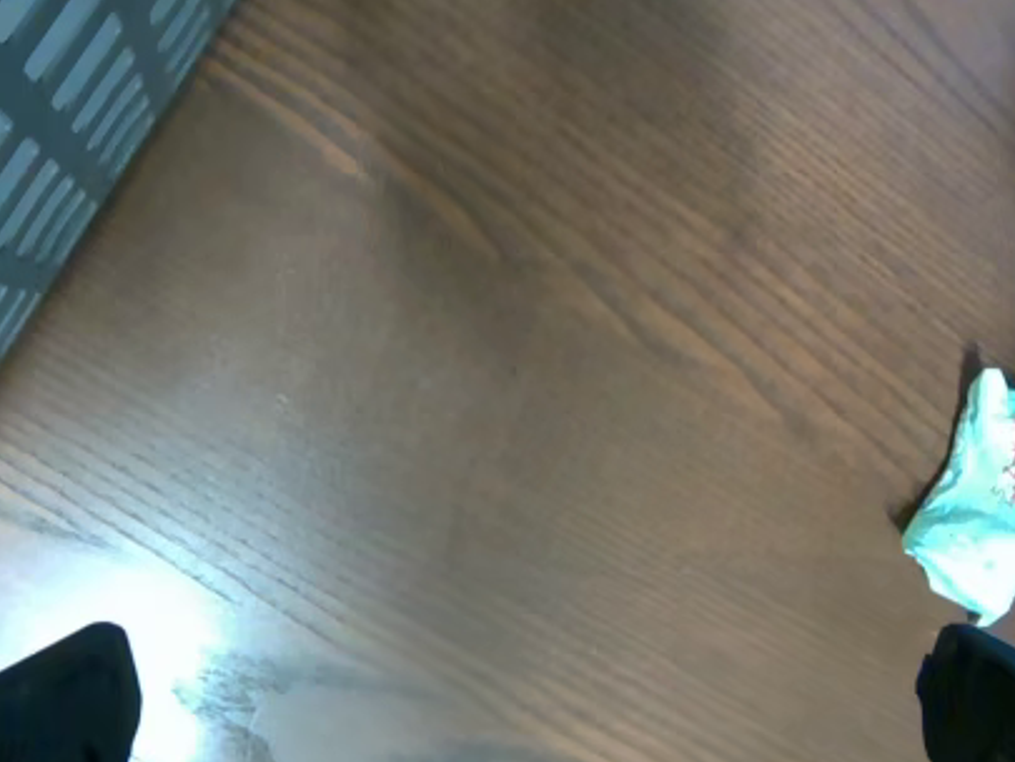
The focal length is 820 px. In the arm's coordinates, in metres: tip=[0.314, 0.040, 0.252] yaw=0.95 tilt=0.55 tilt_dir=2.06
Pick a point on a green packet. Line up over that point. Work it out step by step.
Green packet: at (981, 522)
Going straight down, the gripper lands at: (355, 481)
Gap right in the picture ≈ 0.320 m
Gap up in the picture ≈ -0.024 m
Picture right, in the arm's axes = (cos(yaw), sin(yaw)) = (cos(0.95), sin(0.95)) = (0.582, 0.813)
Picture up, in the arm's axes = (-sin(yaw), cos(yaw)) = (-0.813, 0.582)
Move = gap right × picture right + gap up × picture up = 0.320 × (0.582, 0.813) + (-0.024) × (-0.813, 0.582) = (0.206, 0.246) m
Goal = tip + move = (0.314, 0.040) + (0.206, 0.246) = (0.520, 0.286) m
Distance to move = √(0.206² + 0.246²) = 0.321 m
Lined up before moving (within 0.02 m)? 0.321 ≥ 0.02, so no
